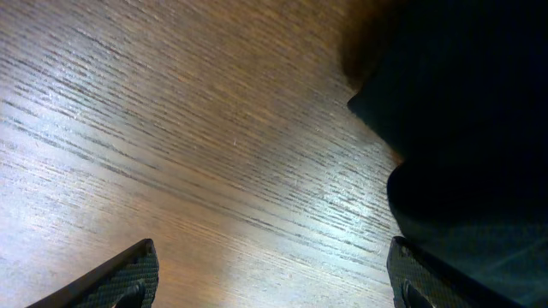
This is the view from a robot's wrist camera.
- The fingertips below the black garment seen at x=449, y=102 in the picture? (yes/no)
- Yes.
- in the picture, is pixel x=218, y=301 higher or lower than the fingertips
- Lower.
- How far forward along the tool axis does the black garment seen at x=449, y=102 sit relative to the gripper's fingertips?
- Approx. 0.4 inches.
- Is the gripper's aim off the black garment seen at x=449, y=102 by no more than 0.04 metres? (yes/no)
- No.
